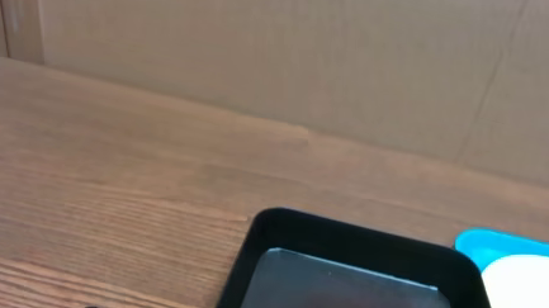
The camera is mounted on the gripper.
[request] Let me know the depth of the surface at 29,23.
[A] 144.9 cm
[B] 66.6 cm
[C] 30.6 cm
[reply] B
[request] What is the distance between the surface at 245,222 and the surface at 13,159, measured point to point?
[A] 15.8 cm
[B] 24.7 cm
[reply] B
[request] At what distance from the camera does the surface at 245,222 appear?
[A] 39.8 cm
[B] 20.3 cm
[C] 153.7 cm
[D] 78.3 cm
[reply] A
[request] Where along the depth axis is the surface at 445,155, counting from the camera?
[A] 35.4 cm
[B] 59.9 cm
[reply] B
